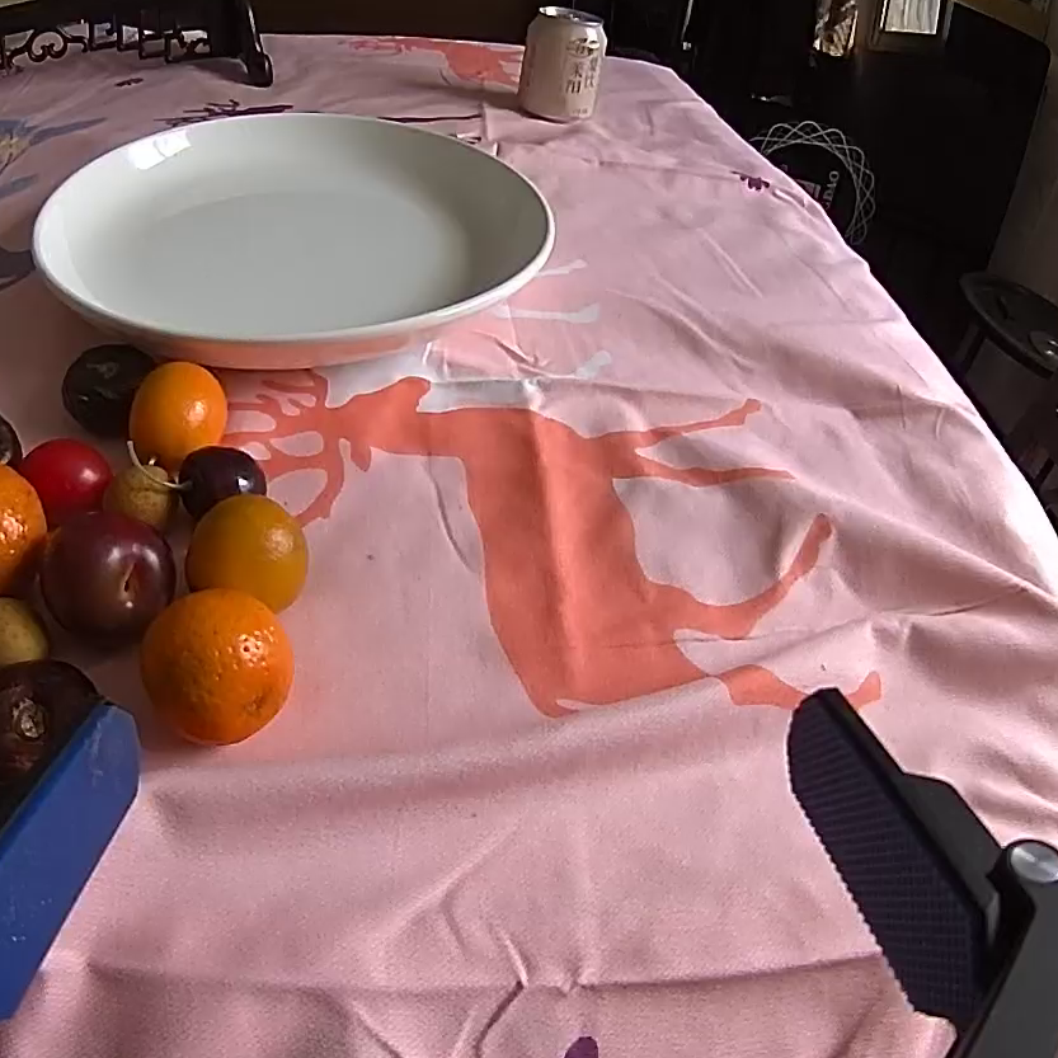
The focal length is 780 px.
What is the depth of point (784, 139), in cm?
122.2
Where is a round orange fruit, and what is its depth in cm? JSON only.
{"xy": [212, 654], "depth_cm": 18.0}
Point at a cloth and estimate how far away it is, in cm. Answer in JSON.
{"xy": [509, 924], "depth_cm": 16.2}
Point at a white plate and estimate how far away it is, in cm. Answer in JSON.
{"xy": [276, 241], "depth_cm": 37.8}
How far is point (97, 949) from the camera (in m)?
0.14
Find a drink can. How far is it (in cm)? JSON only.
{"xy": [565, 41], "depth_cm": 53.9}
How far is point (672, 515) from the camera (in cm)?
27.4
